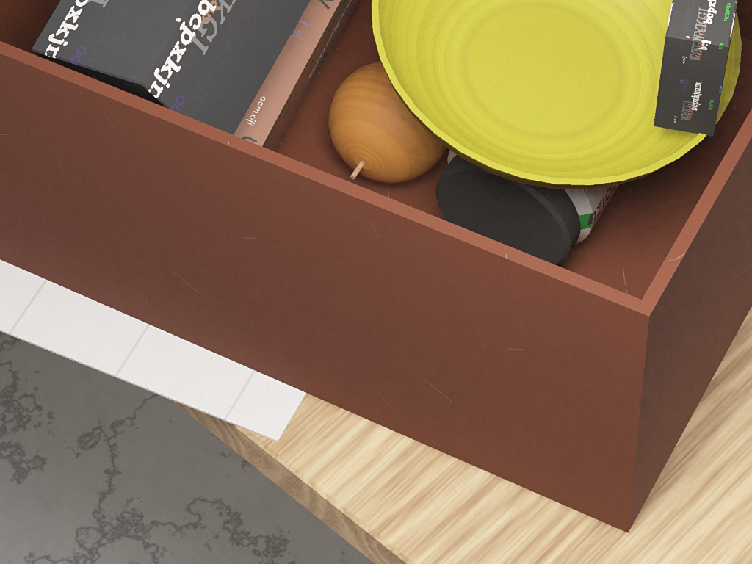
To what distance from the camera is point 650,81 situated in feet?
3.795

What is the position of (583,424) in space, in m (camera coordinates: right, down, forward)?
(0.089, 0.061, 1.056)

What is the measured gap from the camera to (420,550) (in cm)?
110.8

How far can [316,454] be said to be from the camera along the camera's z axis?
1.140 metres

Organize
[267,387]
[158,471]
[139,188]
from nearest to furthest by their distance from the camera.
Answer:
1. [139,188]
2. [267,387]
3. [158,471]

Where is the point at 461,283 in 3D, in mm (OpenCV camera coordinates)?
(36, 0, 1019)

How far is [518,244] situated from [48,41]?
0.245 m

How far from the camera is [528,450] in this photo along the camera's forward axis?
1.096 m

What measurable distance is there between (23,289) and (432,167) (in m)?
0.209

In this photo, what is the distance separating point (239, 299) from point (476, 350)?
0.128 meters

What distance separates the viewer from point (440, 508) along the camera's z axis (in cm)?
112.0

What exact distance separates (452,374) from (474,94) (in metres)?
0.144

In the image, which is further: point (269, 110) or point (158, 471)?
point (158, 471)

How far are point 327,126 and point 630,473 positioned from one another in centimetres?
27.8

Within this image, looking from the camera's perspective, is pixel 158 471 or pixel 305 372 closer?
pixel 305 372

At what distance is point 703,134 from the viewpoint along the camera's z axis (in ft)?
3.620

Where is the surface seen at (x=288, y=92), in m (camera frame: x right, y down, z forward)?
(-0.041, -0.089, 1.153)

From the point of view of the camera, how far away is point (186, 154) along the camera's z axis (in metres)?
1.050

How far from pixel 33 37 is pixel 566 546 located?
39.7 cm

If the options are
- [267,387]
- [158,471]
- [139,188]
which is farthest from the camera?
[158,471]

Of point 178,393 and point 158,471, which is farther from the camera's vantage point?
point 158,471

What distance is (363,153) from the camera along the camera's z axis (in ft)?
3.904

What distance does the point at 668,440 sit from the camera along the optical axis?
111.3cm
